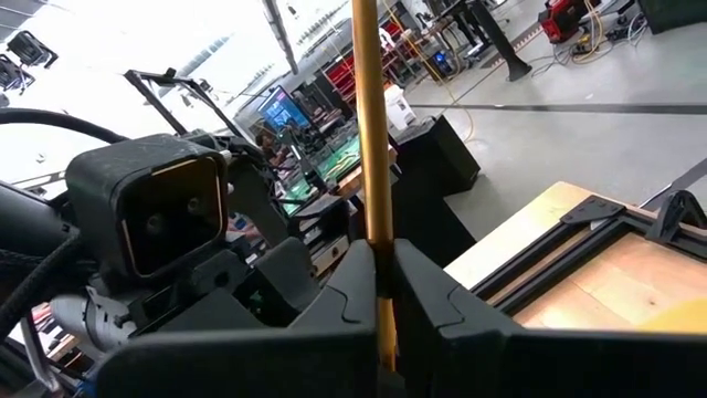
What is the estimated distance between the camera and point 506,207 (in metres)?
2.187

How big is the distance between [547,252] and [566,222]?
0.176 feet

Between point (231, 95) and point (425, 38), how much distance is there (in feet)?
9.267

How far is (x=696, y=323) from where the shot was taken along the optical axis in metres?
0.293

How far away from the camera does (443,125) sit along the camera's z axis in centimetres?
268.3

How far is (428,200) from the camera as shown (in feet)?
5.973

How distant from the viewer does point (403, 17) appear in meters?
5.079

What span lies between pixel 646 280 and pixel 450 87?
5055 mm

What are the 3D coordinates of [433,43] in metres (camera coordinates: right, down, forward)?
(1.179, -2.203, 5.144)

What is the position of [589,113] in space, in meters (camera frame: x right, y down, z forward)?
(1.591, -0.557, 2.379)

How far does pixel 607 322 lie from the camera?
0.392 m

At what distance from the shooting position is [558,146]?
2328mm

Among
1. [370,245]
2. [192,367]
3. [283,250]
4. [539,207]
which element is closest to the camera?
[192,367]

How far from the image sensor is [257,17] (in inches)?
177.89

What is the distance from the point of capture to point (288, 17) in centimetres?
467.7

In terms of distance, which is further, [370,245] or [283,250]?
[283,250]

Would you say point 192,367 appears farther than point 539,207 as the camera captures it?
No

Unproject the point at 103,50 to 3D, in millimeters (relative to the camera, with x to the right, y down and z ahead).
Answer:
(-2689, -1581, 3838)

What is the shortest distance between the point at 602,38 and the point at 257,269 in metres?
3.983

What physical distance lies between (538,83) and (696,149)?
2.067 meters

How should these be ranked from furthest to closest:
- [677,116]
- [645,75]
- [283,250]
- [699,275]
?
[645,75], [677,116], [699,275], [283,250]

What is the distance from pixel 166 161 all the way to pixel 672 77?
2822 mm

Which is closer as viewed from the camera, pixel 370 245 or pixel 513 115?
pixel 370 245
